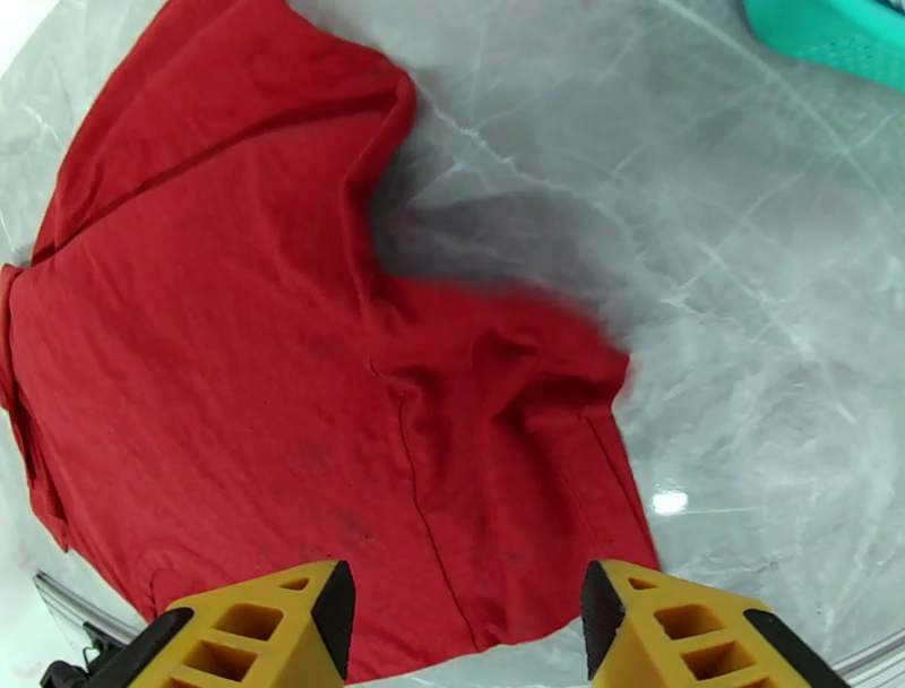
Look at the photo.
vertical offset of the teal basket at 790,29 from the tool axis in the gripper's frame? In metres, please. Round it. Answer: It's 0.14 metres up.
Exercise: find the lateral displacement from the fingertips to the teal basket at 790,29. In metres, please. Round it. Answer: Looks like 0.13 metres right.
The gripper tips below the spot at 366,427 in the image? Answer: Yes.
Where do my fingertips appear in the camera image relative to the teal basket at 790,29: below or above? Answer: In the camera image, the fingertips are below the teal basket at 790,29.
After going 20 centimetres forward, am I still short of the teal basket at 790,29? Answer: no
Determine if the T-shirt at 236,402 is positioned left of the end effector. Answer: yes
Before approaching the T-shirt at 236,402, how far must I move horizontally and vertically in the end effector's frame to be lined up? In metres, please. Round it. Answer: It's 0.13 metres left and 0.05 metres down.
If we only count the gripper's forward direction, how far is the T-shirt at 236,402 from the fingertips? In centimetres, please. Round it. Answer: 14 centimetres along the approach axis.
